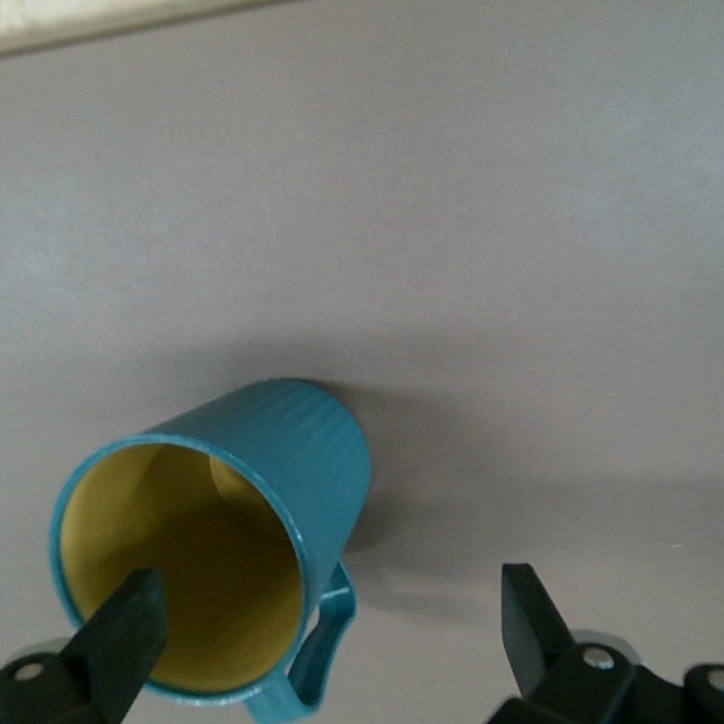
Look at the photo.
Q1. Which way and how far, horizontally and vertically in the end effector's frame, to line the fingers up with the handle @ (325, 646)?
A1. It's 6 millimeters left and 48 millimeters down.

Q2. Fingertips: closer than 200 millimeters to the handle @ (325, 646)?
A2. yes

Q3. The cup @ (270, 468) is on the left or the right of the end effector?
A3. Hmm, left.

